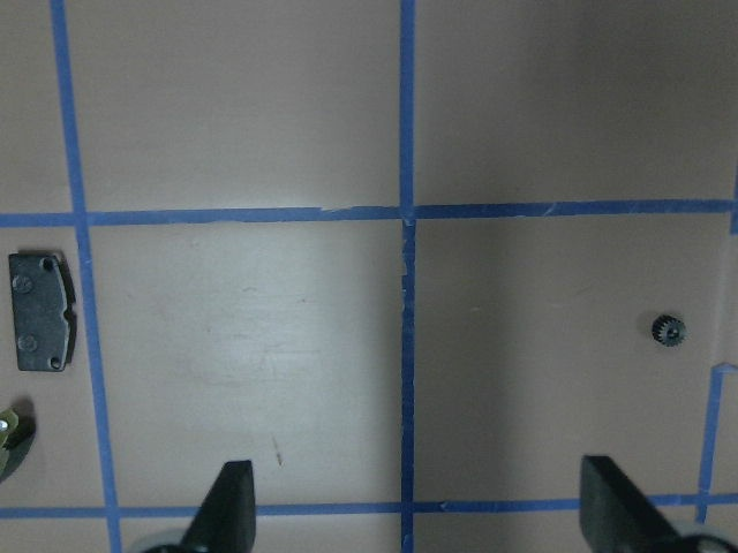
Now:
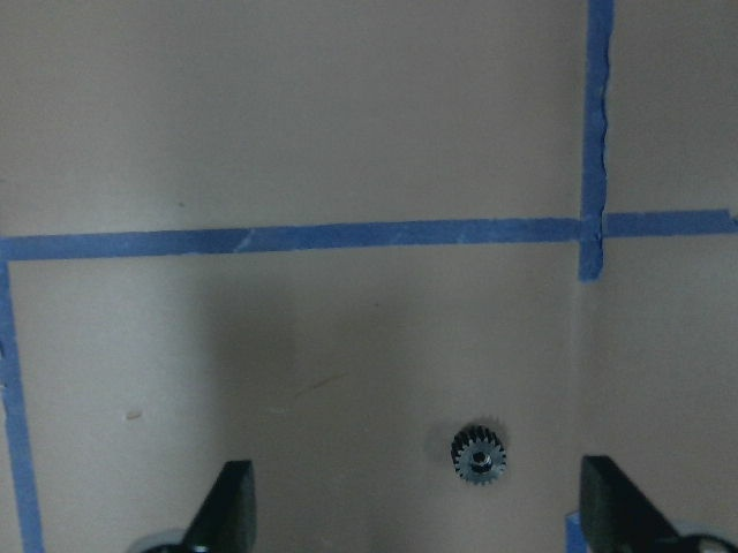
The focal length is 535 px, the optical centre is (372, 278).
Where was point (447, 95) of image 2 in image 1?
[667, 132]
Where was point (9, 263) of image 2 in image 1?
[417, 220]
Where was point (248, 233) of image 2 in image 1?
[552, 205]
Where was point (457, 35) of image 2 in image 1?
[674, 100]
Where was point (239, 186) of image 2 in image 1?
[549, 179]
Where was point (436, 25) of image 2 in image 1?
[664, 95]
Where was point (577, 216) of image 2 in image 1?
[731, 198]
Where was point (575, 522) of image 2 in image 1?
[718, 371]
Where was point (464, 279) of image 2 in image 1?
[667, 232]
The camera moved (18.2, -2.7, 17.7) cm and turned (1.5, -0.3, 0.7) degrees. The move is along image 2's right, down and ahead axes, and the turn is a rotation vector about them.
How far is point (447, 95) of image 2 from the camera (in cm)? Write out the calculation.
In image 1: (667, 132)
Lens distortion: small
Without the rotation = (667, 132) rotated by (-1.5, 0.3, -0.7) degrees = (667, 143)
Parallax in x = 667 - 447 = 220 px
Pixels from centre = 667 - 372 = 295 px
Depth = (focal length · move right - pixels from centre · move ahead) / parallax = (535 · 18.2 - 295 · 17.7) / 220 = (9737 - 5221.5) / 220 = 4515.5 / 220 = 20.5 cm
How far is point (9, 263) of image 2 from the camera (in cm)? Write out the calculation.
In image 1: (417, 220)
Lens distortion: small
Without the rotation = (417, 220) rotated by (-1.5, 0.3, -0.7) degrees = (419, 234)
Parallax in x = 419 - 9 = 410 px
Pixels from centre = 419 - 372 = 47 px
Depth = (focal length · move right - pixels from centre · move ahead) / parallax = (535 · 18.2 - 47 · 17.7) / 410 = (9737 - 831.9) / 410 = 8905.1 / 410 = 21.7 cm
